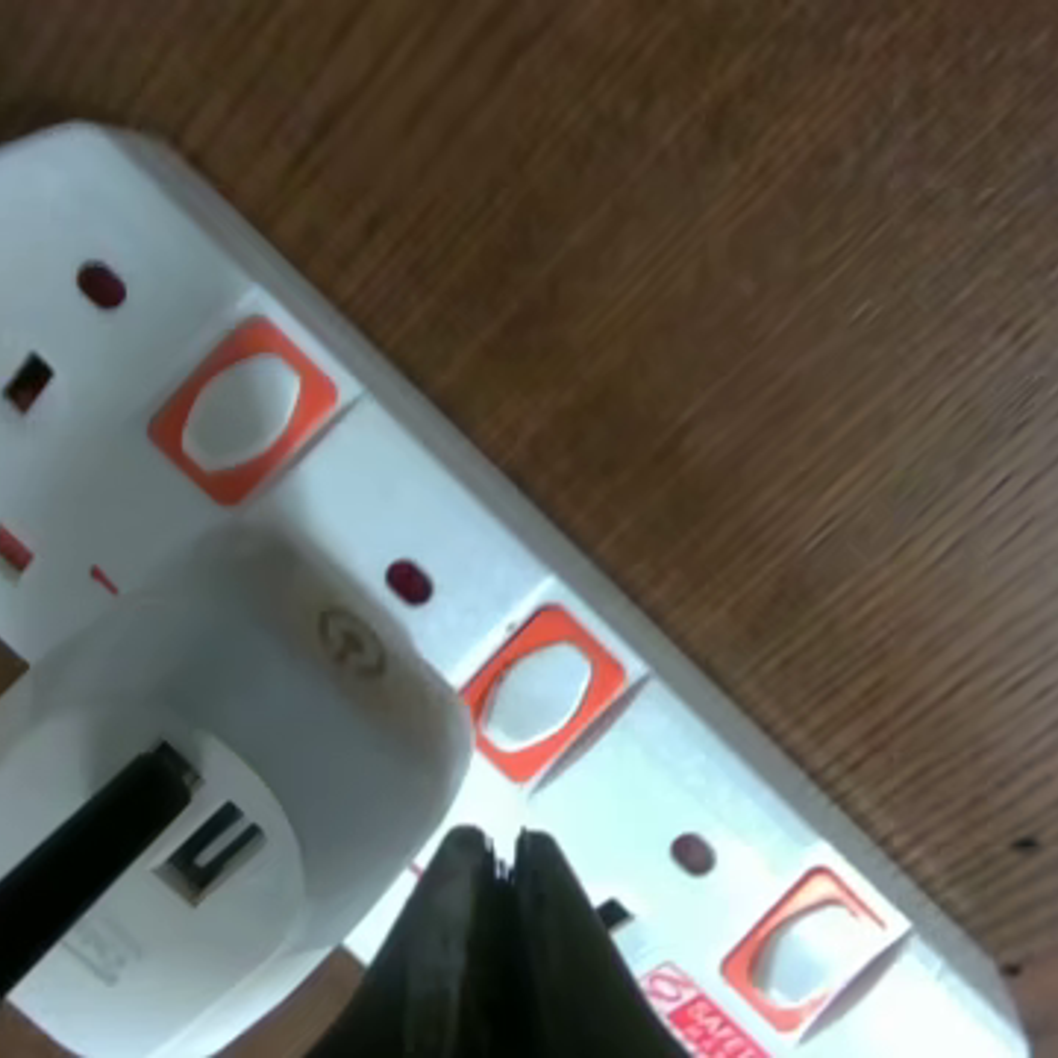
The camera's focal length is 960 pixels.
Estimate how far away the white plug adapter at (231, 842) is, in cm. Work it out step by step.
Real size ≈ 4.7 cm
Opposite edges: (44, 655), (335, 946)
Size in pixels = sqrt((335 - 44)^2 + (946 - 655)^2) = 412 px
Distance = focal length * real size / size in pixels = 960 * 4.7 / 412 = 11.0 cm
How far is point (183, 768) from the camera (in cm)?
9.9
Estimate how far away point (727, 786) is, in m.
0.132
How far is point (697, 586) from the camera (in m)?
0.151
